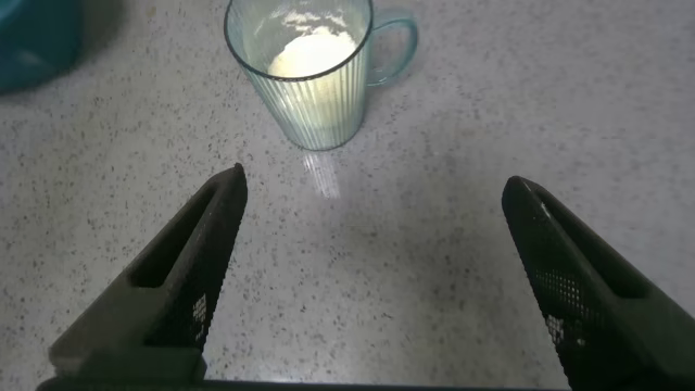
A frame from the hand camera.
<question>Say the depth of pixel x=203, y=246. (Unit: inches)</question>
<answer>3.3 in</answer>
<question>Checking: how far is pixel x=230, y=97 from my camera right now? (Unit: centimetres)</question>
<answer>30.9 cm</answer>
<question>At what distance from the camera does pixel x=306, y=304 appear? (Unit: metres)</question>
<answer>0.255 m</answer>
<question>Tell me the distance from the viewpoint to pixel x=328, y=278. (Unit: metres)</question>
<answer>0.259 m</answer>
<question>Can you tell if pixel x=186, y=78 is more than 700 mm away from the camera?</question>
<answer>nope</answer>
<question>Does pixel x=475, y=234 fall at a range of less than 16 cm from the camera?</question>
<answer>nope</answer>
